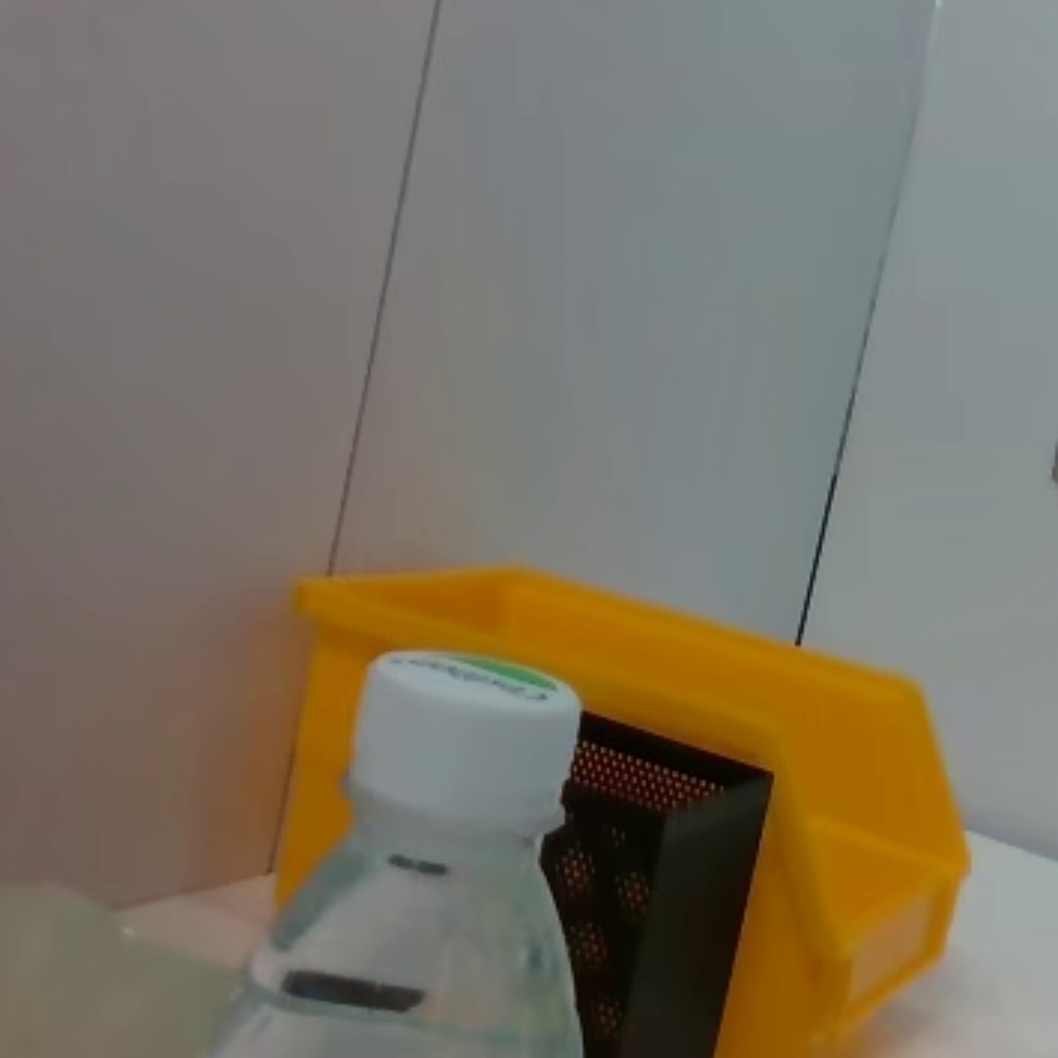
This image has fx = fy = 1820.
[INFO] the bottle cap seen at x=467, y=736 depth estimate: 25.5 cm
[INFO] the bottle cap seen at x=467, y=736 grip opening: 3.1 cm
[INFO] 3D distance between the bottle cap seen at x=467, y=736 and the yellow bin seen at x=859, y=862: 44.8 cm
